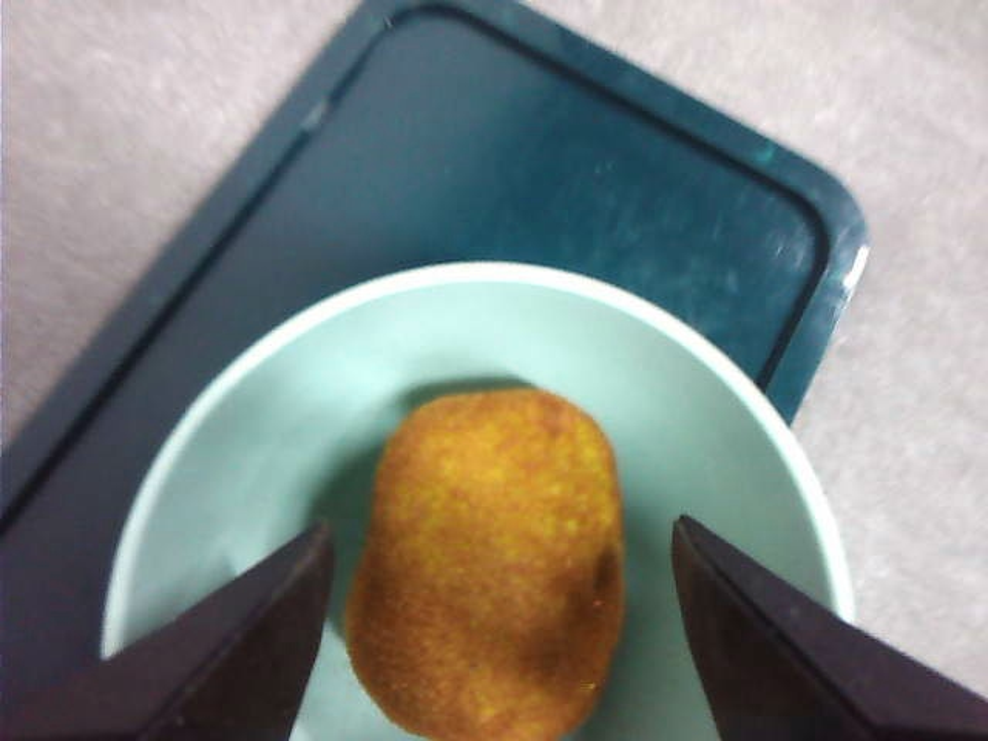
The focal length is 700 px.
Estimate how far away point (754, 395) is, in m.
0.13
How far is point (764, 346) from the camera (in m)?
0.19
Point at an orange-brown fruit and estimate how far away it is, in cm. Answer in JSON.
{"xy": [491, 558], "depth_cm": 12.8}
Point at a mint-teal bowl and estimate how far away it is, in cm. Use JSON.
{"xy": [710, 388], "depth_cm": 13.2}
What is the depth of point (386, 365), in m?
0.15
